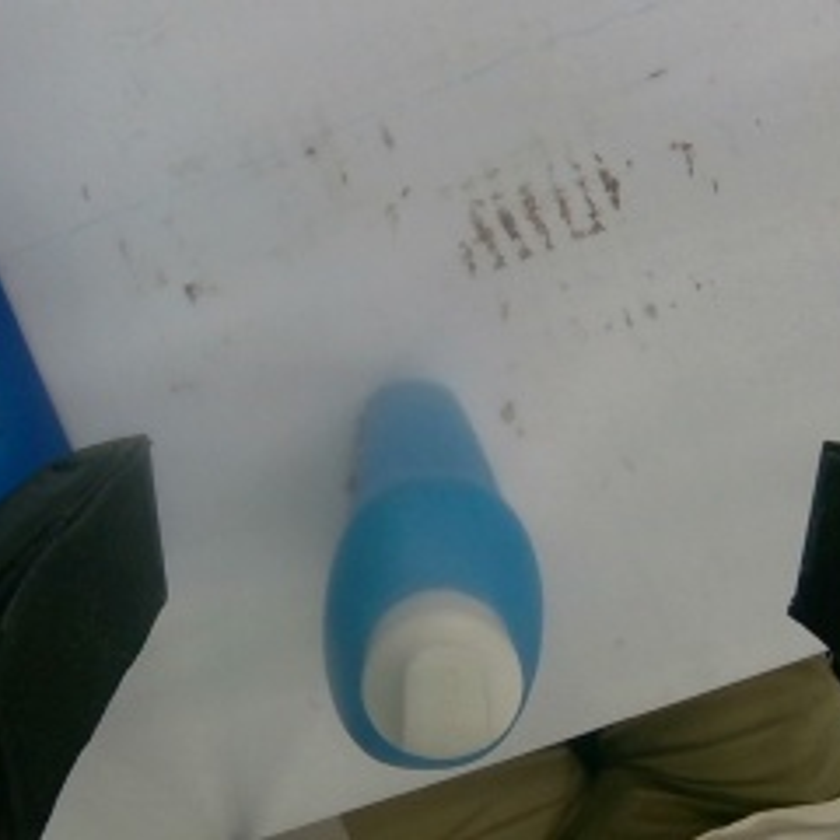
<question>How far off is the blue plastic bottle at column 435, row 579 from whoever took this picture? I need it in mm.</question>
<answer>The camera is 162 millimetres from the blue plastic bottle at column 435, row 579.</answer>
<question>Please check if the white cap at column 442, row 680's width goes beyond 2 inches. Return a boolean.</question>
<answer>false</answer>
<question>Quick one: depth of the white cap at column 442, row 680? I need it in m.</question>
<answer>0.148 metres or so.</answer>
